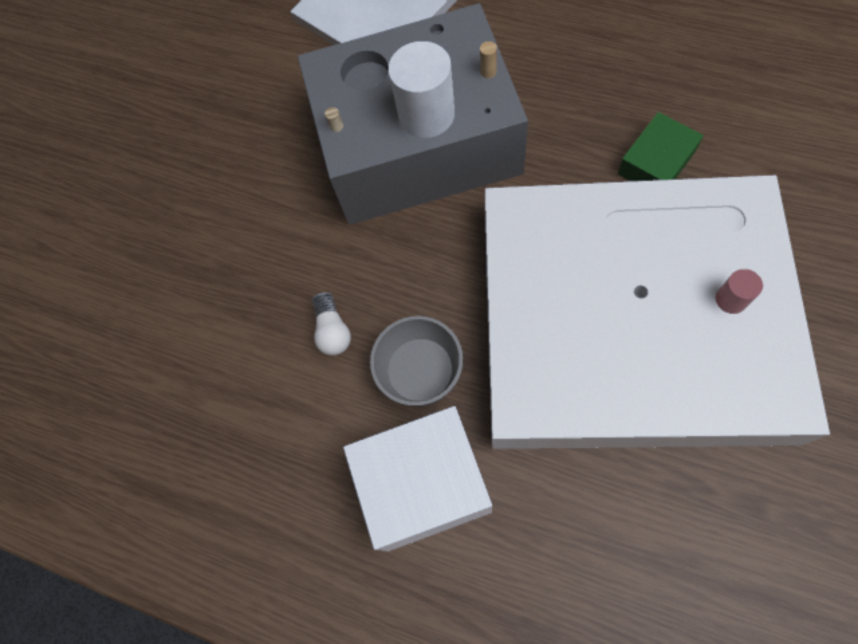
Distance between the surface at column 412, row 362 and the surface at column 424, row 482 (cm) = 11 cm
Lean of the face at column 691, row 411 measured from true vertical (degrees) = 90°
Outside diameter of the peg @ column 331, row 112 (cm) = 1 cm
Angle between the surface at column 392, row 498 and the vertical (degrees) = 90°
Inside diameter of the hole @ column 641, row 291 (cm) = 1 cm
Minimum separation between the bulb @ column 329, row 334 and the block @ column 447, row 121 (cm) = 7 cm
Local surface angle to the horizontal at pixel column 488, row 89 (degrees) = 0°
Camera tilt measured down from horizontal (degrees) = 69°
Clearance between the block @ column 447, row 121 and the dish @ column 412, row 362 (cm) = 11 cm
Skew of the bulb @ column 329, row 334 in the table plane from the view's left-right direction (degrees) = 74°
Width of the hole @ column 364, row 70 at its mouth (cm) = 4 cm
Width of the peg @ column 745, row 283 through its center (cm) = 2 cm
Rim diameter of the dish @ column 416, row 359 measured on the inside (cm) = 6 cm
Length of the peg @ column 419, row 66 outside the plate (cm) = 5 cm
